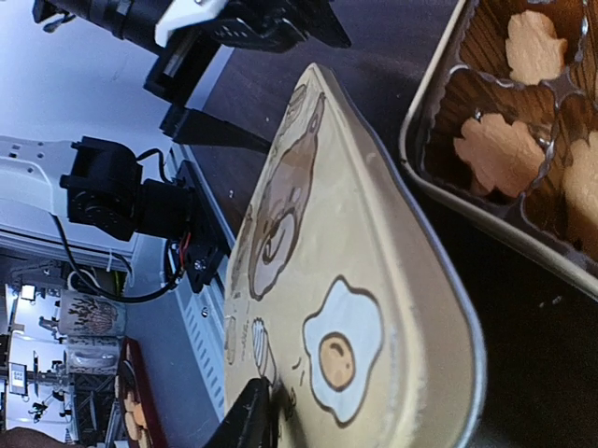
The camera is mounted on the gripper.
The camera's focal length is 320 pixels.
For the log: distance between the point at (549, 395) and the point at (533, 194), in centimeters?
8.5
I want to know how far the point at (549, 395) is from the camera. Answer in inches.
3.4
